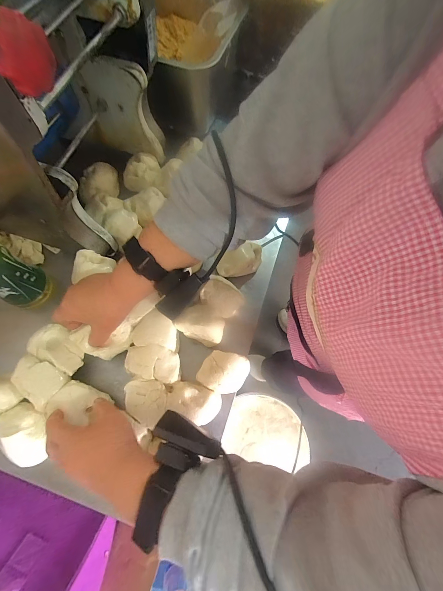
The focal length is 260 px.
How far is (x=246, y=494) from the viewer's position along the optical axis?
217mm

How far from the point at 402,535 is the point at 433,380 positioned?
0.094 meters

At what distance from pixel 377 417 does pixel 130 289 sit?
271mm

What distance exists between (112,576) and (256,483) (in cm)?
44.0

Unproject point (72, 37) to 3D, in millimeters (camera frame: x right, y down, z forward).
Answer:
(-199, -344, 349)

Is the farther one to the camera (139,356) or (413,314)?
(139,356)

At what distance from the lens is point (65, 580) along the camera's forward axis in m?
0.344

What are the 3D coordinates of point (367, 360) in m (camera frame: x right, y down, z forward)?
(0.104, 0.047, 0.188)

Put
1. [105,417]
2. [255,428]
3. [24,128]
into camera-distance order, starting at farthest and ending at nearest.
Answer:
1. [255,428]
2. [105,417]
3. [24,128]

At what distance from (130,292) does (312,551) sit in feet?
0.922

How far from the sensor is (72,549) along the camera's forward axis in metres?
0.375

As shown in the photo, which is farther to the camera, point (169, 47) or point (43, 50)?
point (169, 47)

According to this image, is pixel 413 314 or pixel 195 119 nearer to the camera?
pixel 413 314

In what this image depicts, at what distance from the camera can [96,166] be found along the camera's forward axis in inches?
19.77

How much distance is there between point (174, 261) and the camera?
299 mm

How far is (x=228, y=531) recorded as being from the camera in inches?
7.81

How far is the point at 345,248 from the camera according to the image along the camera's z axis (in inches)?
7.63

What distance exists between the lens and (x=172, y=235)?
0.281m

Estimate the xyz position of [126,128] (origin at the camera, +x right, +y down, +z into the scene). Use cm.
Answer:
(-17.0, -30.0, 47.1)

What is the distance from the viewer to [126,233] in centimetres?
44.8

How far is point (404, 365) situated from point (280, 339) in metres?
1.076

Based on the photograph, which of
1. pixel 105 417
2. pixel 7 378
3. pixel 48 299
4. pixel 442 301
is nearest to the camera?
pixel 442 301
